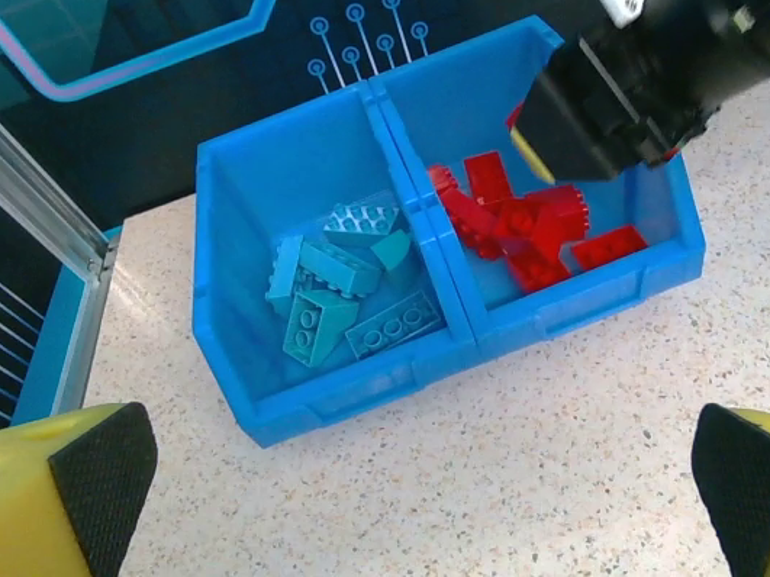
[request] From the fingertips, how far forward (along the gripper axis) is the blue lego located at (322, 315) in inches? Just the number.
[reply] 10.6
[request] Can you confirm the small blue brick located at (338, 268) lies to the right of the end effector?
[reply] No.
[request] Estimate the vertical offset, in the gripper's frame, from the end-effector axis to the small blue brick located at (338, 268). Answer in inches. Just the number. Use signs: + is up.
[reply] -6.1
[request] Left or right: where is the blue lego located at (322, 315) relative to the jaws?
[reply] left
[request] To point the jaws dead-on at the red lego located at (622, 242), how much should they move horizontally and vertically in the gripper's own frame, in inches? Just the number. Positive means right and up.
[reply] 5.5, -4.5
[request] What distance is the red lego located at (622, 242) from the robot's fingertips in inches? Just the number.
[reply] 13.2
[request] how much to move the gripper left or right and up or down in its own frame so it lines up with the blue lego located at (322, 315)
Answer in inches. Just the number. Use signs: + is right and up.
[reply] -2.9, -6.7
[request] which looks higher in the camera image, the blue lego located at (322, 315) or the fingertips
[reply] The blue lego located at (322, 315).
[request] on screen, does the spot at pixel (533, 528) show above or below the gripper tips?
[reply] Below.
